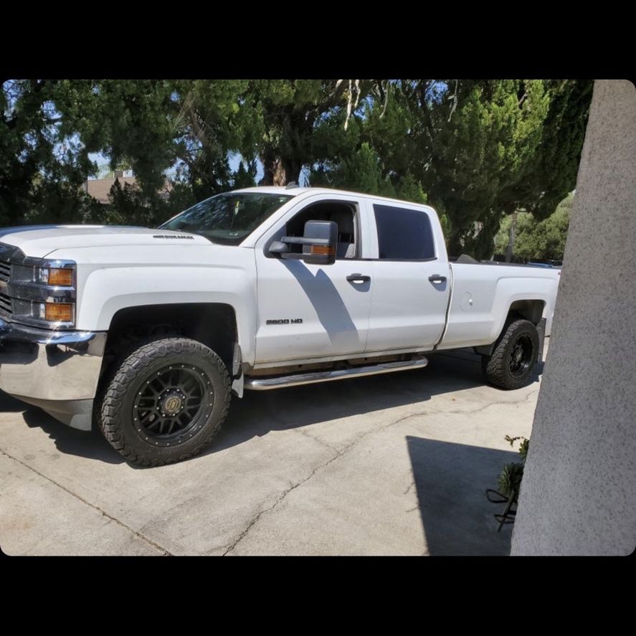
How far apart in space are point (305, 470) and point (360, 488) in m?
0.44

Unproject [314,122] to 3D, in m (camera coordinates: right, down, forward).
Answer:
(-0.08, -4.27, 11.21)

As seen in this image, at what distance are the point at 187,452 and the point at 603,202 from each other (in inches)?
119

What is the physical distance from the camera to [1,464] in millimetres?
3475

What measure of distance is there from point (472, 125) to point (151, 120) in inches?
300

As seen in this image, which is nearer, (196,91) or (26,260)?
(26,260)

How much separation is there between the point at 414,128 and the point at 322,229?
32.4ft

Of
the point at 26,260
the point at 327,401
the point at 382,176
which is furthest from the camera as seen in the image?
the point at 382,176

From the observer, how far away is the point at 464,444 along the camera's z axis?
14.6 feet

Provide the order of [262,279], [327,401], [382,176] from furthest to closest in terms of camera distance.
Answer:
[382,176], [327,401], [262,279]

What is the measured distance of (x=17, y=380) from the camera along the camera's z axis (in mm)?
3148

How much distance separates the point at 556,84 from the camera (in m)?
13.1

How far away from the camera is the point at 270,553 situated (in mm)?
2785

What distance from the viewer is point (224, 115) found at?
787 centimetres

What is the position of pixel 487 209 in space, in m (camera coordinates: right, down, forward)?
(4.94, -3.17, 14.92)

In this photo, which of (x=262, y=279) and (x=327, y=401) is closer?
(x=262, y=279)

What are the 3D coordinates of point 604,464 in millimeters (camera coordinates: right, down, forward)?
(1018, 521, 1828)

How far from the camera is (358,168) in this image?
1023cm

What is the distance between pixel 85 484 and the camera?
3.31 metres

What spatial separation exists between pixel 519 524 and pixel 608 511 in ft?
1.46

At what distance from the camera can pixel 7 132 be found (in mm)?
5773

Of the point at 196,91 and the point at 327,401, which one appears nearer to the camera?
the point at 327,401

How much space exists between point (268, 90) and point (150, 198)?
257 cm
